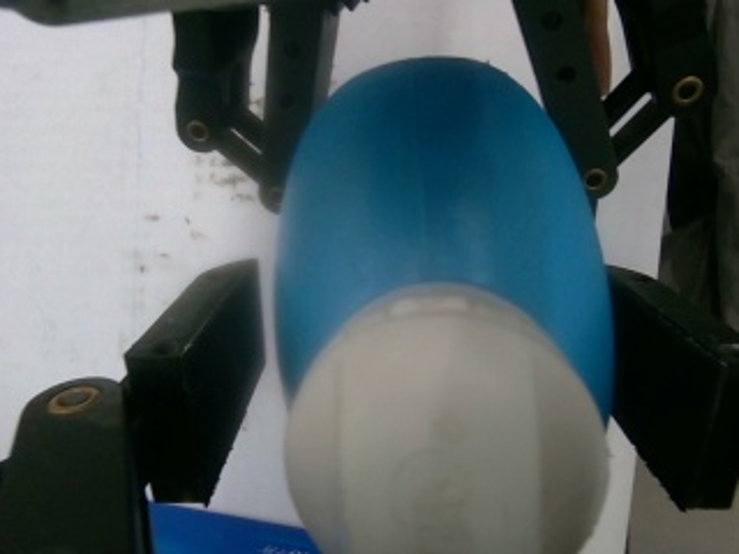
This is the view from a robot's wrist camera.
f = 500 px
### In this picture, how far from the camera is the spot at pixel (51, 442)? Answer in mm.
71 millimetres

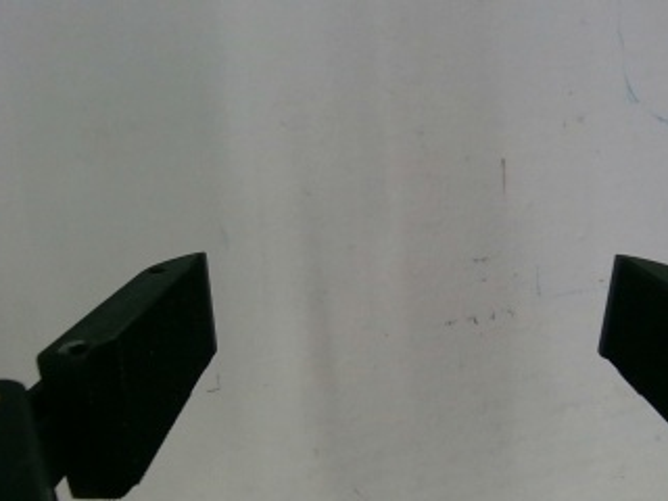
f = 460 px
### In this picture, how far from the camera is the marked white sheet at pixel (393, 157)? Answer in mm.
196 millimetres

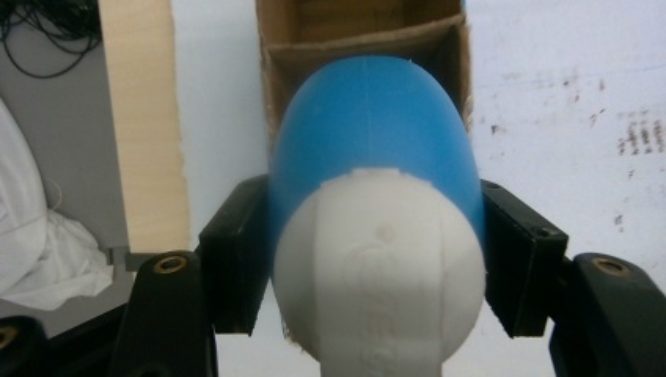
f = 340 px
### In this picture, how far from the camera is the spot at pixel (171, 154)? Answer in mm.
360 millimetres

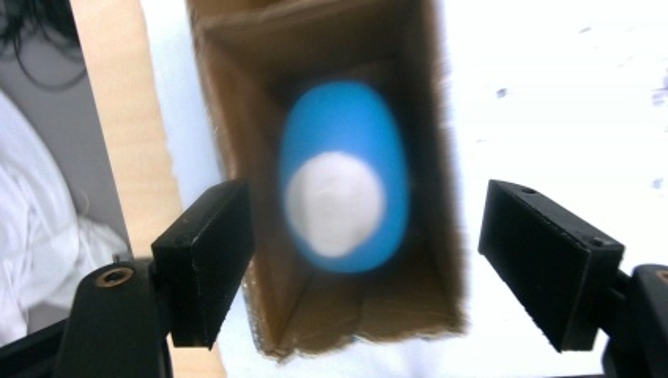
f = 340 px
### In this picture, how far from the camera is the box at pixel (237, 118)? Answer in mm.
165 millimetres

